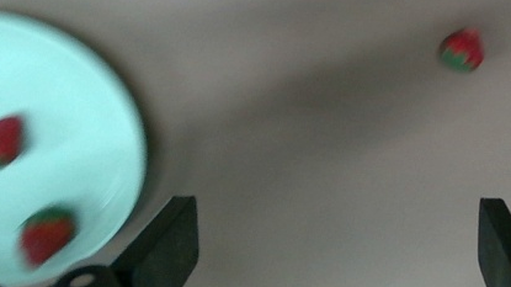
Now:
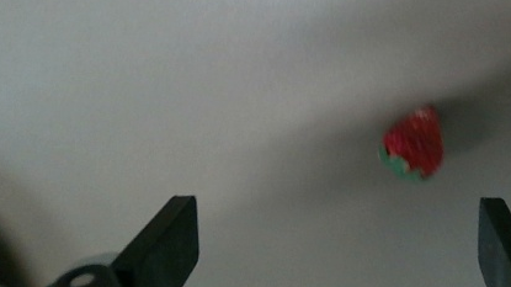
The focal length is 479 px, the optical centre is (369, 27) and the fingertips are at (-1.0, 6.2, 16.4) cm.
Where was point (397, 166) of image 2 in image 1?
[457, 60]
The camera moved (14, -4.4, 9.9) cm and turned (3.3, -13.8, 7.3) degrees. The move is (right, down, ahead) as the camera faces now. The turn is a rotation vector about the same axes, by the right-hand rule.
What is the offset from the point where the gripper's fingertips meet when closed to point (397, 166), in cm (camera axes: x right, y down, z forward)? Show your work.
Same point in image 1: (457, 60)
Lens distortion: small
With the camera's turn undone = (457, 60) rotated by (-3.3, 13.8, -7.3) degrees = (591, 71)
Parallax in x = 591 − 397 = 194 px
Pixels from centre = 591 − 369 = 222 px
Depth = (focal length × move right − pixels from centre × move ahead) ÷ parallax = (479 × 14 − 222 × 9.9) ÷ 194 = (6706 − 2197.8) ÷ 194 = 4508.2 ÷ 194 = 23.2 cm
Right of the camera = (x − centre x) × depth ÷ focal length = (397 − 369) × 23.2 ÷ 479 = 1.4 cm
Down from the camera = (y − centre y) × depth ÷ focal length = (166 − 27) × 23.2 ÷ 479 = 6.7 cm
Offset = (right, down, depth) − fingertips = (1.4, 6.7, 23.2) − (-1.0, 6.2, 16.4) = (2.4, 0.5, 6.8) cm
Between the fingers? no
